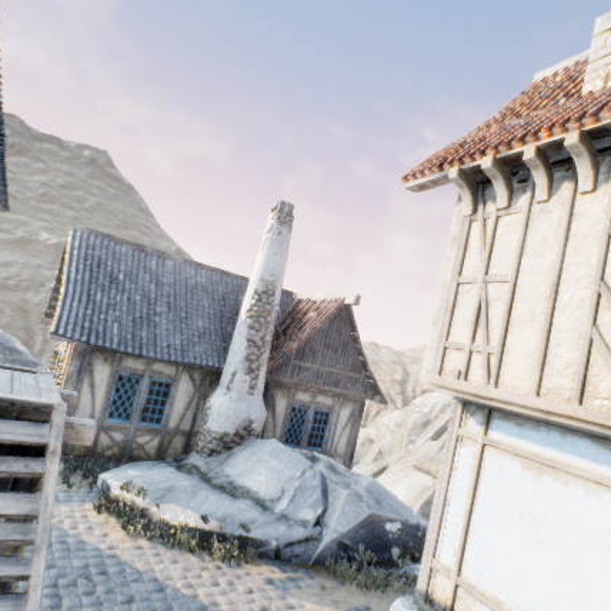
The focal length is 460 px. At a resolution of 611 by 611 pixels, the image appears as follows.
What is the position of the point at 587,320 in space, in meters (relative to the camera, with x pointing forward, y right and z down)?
(4.77, 2.82, 0.15)

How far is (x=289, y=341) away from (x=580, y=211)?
9510mm

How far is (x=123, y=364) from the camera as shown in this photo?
1174cm

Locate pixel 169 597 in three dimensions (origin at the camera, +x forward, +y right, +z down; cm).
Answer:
(674, -207, 439)

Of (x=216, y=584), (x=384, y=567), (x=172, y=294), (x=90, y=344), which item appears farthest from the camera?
(x=172, y=294)

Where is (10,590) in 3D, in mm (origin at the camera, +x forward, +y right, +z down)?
(3881, -2611, 2514)

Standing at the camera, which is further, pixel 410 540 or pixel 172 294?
pixel 172 294

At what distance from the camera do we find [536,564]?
5204 mm

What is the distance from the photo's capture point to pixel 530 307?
540 centimetres

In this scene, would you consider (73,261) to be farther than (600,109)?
Yes

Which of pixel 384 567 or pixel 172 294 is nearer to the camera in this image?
pixel 384 567

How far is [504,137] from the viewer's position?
5915mm

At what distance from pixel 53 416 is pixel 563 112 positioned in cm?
640

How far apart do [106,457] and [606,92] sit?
1218 cm

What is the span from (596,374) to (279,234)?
946 centimetres

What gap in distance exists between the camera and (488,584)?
5601 mm

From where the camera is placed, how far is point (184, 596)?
6.88m

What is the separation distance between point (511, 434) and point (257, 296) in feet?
26.5

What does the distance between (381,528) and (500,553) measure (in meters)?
4.71

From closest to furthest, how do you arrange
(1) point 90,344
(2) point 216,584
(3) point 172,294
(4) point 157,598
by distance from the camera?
(4) point 157,598 → (2) point 216,584 → (1) point 90,344 → (3) point 172,294

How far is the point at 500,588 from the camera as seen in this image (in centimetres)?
547

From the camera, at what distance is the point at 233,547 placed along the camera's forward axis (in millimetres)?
8606

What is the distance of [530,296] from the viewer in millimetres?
5436
